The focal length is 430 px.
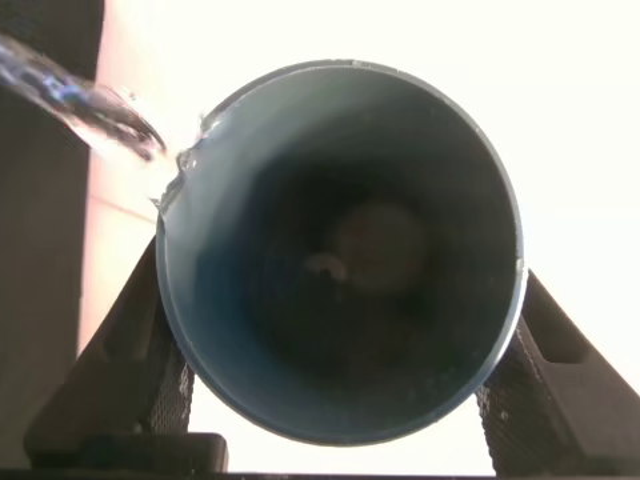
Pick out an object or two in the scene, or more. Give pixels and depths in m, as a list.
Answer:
- teal cup [338,254]: 0.144 m

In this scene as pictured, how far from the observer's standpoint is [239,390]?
7.6 centimetres

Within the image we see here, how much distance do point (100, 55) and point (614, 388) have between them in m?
0.368

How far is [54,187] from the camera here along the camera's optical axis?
0.323m

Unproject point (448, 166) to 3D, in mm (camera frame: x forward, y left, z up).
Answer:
(94, -27, 16)

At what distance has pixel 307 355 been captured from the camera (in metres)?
0.125

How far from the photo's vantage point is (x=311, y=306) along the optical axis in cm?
13.9

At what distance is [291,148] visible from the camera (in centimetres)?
10.2

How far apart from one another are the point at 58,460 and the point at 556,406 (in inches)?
3.12

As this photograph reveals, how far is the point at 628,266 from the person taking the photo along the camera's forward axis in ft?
1.122

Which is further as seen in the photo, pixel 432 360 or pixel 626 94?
pixel 626 94

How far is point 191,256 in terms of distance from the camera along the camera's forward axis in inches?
3.33

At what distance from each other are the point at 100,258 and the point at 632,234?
1.391 feet

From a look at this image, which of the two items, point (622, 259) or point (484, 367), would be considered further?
point (622, 259)

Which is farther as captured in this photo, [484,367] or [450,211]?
[450,211]

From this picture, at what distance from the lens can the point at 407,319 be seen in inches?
4.94

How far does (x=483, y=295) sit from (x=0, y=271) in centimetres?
35.0

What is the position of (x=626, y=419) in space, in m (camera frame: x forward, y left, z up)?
(0.071, -0.049, -0.029)
